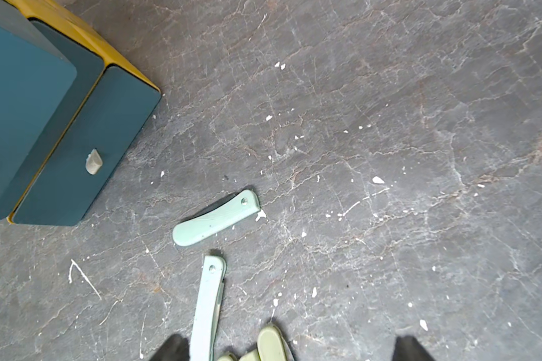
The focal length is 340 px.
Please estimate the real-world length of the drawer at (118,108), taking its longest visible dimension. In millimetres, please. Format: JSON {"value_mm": 180}
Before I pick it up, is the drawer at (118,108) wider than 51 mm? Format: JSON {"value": true}
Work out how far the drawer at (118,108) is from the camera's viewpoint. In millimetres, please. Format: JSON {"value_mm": 358}
